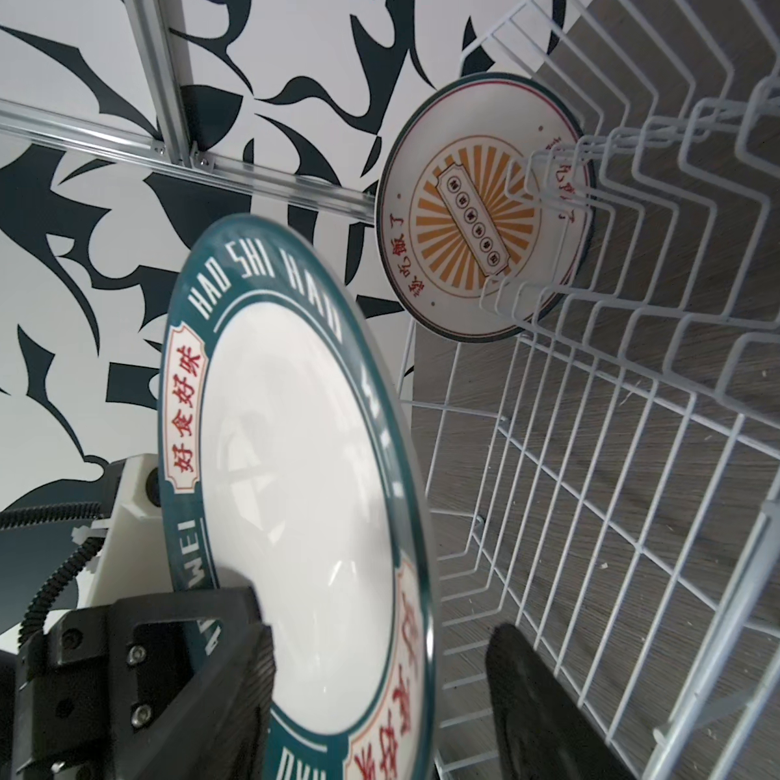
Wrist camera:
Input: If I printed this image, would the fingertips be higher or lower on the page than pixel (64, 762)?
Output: Higher.
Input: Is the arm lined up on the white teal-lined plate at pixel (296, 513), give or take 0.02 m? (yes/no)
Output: No.
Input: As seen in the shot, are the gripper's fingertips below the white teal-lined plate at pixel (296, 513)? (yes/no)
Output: Yes.
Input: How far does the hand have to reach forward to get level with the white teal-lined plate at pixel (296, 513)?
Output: 0.046 m.
